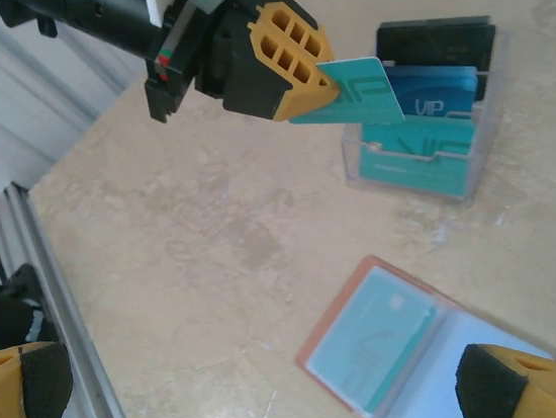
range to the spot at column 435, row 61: 32.6 centimeters
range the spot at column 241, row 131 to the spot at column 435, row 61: 22.6 centimeters
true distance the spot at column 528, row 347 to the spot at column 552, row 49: 25.8 centimeters
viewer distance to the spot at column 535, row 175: 30.7 centimeters
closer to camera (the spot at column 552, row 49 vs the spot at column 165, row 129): the spot at column 552, row 49
